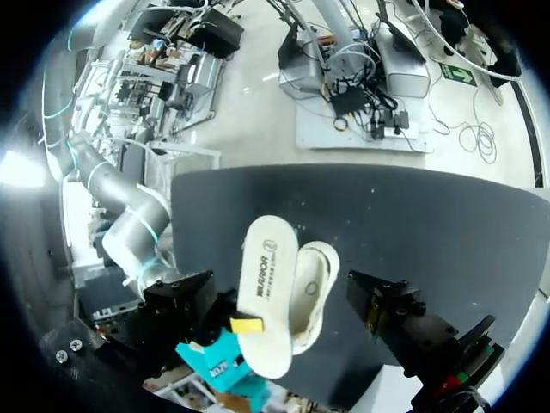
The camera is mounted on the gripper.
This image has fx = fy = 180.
(1) Range to pixel (326, 77)?
A: 1.52 m
B: 0.73 m
Solution: B
(2) Range to pixel (206, 238)?
A: 0.50 m
B: 0.77 m
Solution: A
(3) Range to pixel (236, 83)?
A: 1.36 m
B: 2.89 m
Solution: A
(4) Range to pixel (302, 190)?
A: 1.99 m
B: 0.59 m
C: 1.09 m
D: 0.33 m
Solution: D
(5) Range to pixel (242, 188)?
A: 0.18 m
B: 0.27 m
C: 0.12 m
D: 0.40 m
Solution: D
(6) Range to pixel (430, 190)?
A: 0.20 m
B: 0.10 m
Solution: A
